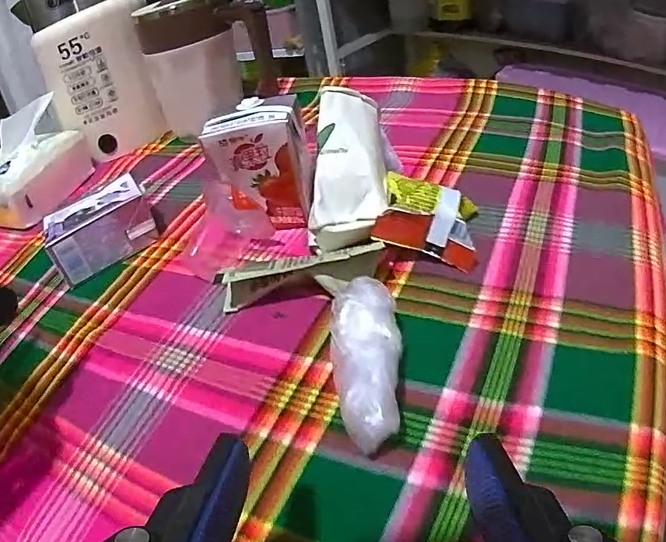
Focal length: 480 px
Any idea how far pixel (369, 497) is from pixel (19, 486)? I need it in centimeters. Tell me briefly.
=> About 16 centimeters.
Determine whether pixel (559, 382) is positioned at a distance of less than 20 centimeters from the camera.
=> yes
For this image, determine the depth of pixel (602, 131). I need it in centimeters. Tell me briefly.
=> 32 centimeters.
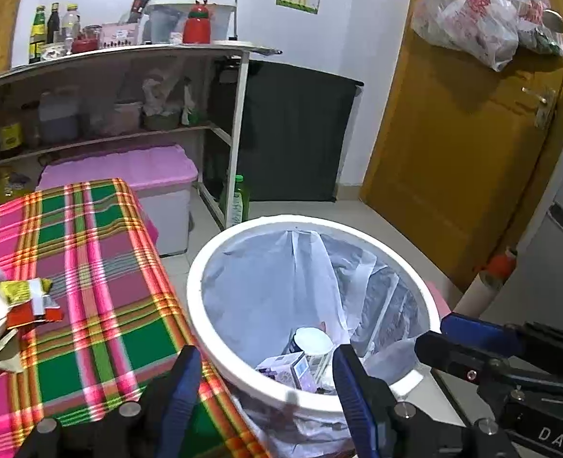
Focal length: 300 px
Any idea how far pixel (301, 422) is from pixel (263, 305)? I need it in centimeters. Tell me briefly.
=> About 19 centimeters.
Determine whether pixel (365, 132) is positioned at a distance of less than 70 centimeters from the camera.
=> no
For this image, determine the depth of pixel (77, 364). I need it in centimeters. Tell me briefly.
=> 16 centimeters.
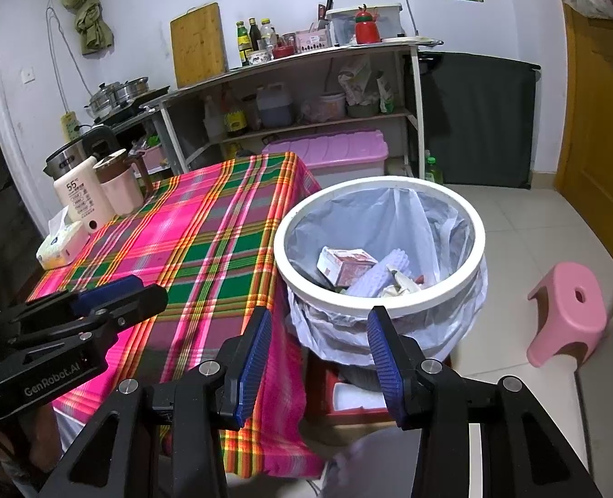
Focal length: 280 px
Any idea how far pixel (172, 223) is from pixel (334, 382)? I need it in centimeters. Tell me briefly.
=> About 38 centimeters.
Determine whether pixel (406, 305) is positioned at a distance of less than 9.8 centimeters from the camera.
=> no
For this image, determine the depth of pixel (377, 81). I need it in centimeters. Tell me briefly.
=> 101 centimeters.
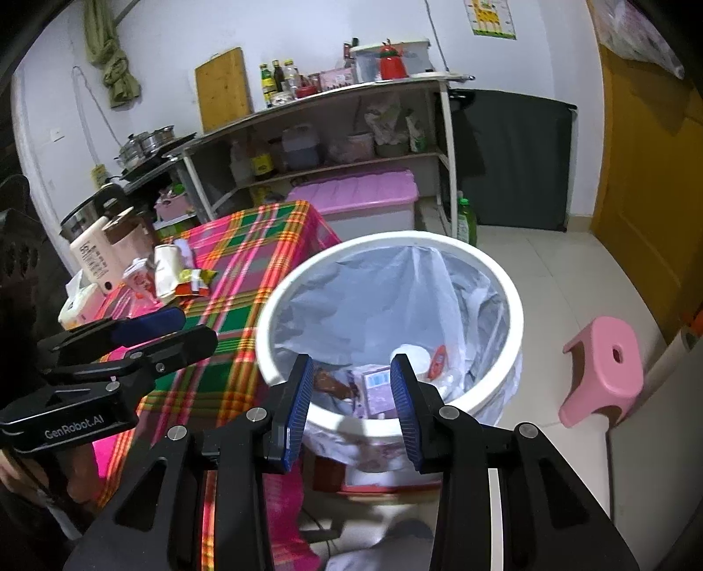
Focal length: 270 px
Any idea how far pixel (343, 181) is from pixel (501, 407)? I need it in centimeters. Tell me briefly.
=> About 106 centimeters.
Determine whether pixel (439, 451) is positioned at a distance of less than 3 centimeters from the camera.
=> no
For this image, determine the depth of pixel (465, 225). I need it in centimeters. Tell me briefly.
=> 97 centimeters.
